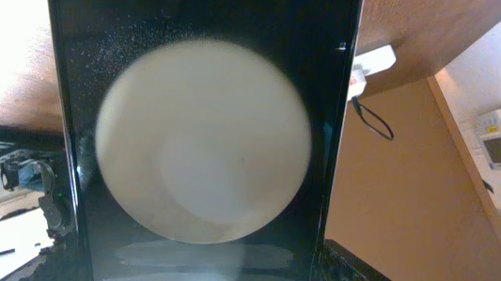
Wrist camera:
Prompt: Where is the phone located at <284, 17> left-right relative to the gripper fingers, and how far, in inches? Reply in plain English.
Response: The TCP must translate sideways to align with the phone located at <284, 17>, by 0.7 in right.

